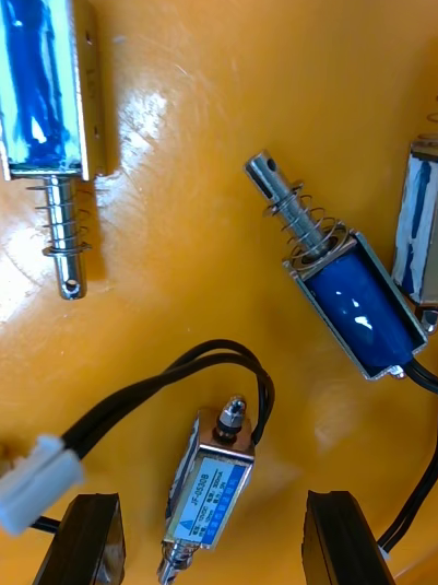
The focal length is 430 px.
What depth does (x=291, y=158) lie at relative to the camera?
8.7 cm

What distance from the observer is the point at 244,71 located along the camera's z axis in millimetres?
82

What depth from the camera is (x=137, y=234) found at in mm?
91

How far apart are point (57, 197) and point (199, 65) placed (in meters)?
0.04

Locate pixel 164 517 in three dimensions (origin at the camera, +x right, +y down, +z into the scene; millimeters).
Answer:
(-15, 62, 116)

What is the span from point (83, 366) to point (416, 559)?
0.11 m

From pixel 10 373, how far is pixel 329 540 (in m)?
0.08

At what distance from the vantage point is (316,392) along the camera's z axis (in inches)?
4.11

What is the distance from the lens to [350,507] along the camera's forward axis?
0.09 meters

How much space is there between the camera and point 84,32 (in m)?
0.07

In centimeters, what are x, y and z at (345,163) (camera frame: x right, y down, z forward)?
(2.6, -2.6, 8.7)

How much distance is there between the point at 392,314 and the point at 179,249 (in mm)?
46

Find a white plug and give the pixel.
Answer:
[33, 481]

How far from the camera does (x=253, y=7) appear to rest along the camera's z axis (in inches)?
3.09

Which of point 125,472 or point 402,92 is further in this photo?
point 125,472

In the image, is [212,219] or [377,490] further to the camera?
[377,490]

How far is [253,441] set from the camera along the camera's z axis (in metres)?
0.10
